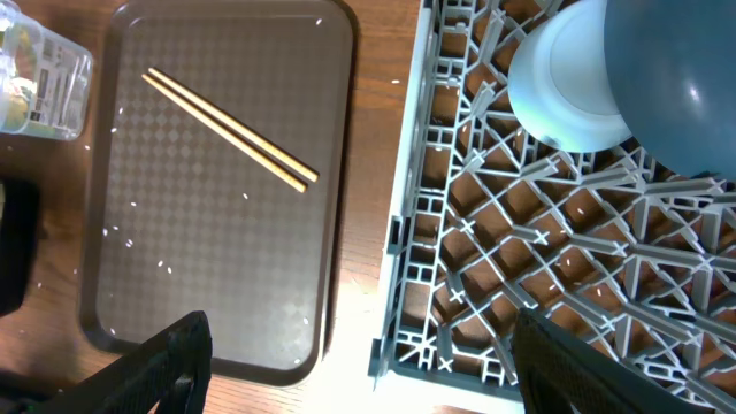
Does the end effector need a leftward or rightward shift to align with the grey rack at pixel (518, 253)?
Right.
up or down, tool frame, gripper line to the pale round vessel at pixel (569, 92), how far
No need to be exact.
Up by 3 centimeters.
To aim at the dark-blue plate at pixel (679, 69), where should the TCP go, across and up or down? No need to be exact.
Right by 19 centimeters / up by 5 centimeters.
In this wrist-cam shot, is the chopsticks at pixel (239, 128) on the left or the right side of the fingers?
Left.
How far away along the pointing direction is the grey rack at pixel (518, 253) from the gripper fingertips? No need to be exact.
~23 centimeters.
